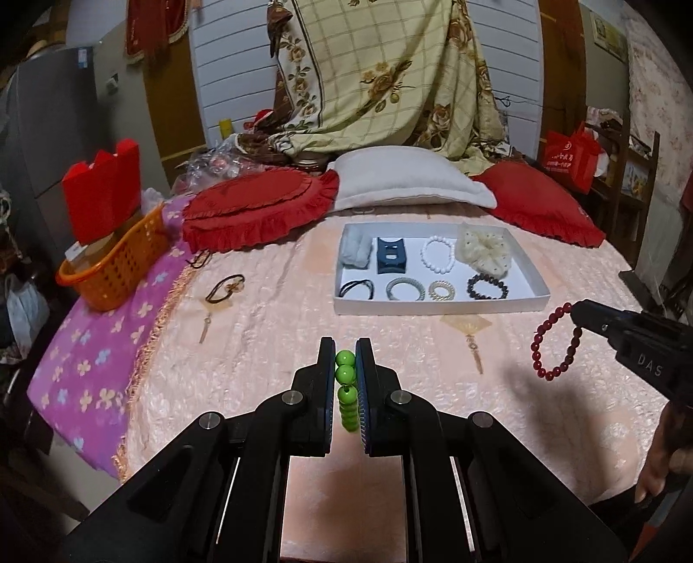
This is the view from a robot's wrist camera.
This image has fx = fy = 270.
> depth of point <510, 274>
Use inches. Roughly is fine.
16 inches
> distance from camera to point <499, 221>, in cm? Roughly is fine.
53 centimetres
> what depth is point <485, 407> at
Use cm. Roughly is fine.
24 centimetres
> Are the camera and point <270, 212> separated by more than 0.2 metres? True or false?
true
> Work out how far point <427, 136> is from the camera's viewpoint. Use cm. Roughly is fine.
94 centimetres
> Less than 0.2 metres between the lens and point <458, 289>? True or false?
false
